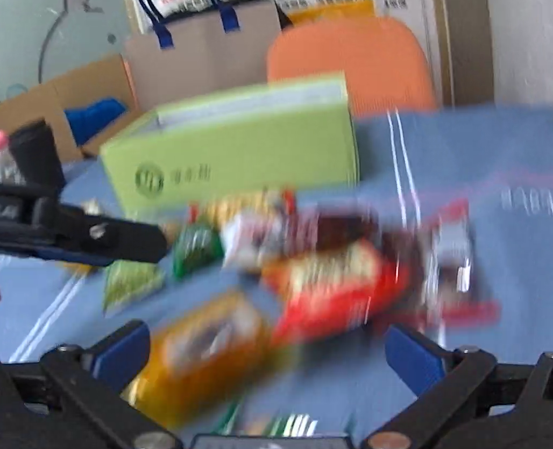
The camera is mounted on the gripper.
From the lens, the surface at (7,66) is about 136 cm away.
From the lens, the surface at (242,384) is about 22 cm away.
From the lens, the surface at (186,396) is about 20 cm away.
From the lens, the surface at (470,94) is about 111 cm away.
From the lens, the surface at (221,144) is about 41 cm away.
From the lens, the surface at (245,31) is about 93 cm away.
